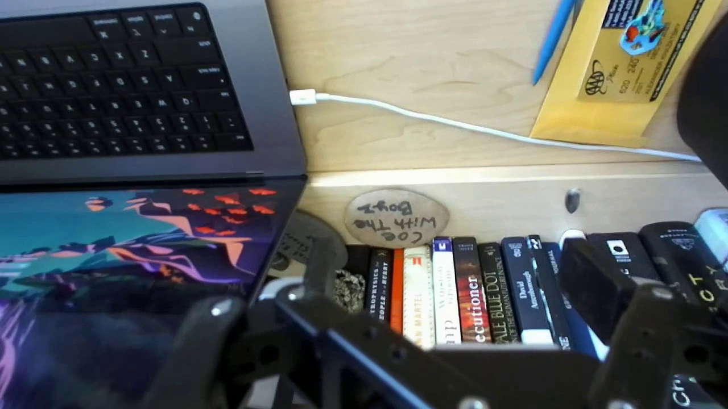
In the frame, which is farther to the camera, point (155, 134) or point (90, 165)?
point (90, 165)

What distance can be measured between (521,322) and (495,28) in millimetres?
209

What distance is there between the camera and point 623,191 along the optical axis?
33.2 centimetres

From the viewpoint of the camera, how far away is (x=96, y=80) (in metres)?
0.30

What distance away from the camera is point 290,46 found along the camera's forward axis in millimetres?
290

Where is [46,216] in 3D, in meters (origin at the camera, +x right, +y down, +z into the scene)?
(-0.250, 0.009, 0.326)

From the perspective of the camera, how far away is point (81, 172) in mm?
366

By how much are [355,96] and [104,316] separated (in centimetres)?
21.3

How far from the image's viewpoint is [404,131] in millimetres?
331

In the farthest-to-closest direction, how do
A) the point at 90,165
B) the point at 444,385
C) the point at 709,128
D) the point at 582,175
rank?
1. the point at 90,165
2. the point at 582,175
3. the point at 709,128
4. the point at 444,385

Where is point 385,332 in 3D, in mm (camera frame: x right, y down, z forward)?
(4, 28, 92)

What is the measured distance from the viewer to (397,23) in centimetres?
27.7

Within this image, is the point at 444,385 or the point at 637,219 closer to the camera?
the point at 444,385

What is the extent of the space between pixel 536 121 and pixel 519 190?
57 mm

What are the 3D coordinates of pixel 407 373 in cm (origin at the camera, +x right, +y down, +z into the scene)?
(0.7, 3.2, 7.8)

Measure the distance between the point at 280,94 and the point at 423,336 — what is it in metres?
0.21

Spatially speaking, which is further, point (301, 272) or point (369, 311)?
point (301, 272)

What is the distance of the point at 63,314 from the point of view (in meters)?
0.23

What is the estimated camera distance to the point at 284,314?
0.11 meters

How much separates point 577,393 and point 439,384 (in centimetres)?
3.0

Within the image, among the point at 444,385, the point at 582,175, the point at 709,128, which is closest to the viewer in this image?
the point at 444,385

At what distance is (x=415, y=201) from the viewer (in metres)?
0.35

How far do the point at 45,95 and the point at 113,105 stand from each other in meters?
0.05
